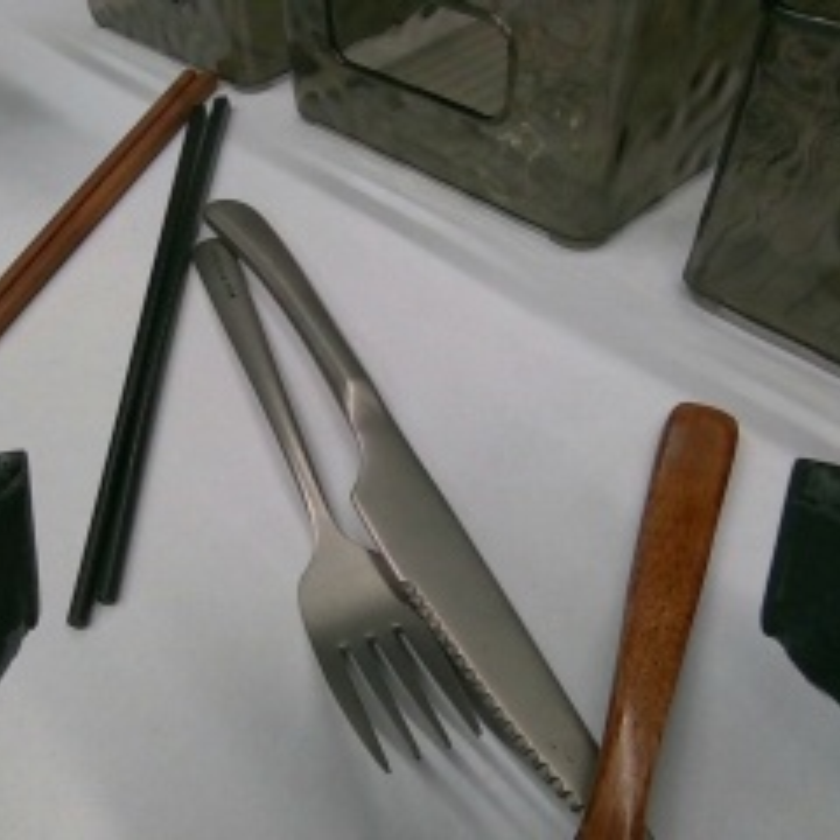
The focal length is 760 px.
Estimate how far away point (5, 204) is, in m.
0.300
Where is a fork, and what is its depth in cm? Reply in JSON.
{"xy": [369, 635], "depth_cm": 15.9}
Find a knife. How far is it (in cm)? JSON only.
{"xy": [442, 582], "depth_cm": 16.3}
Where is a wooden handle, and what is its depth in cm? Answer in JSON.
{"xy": [701, 435], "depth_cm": 17.7}
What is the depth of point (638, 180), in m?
0.231
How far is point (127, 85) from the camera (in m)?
0.357
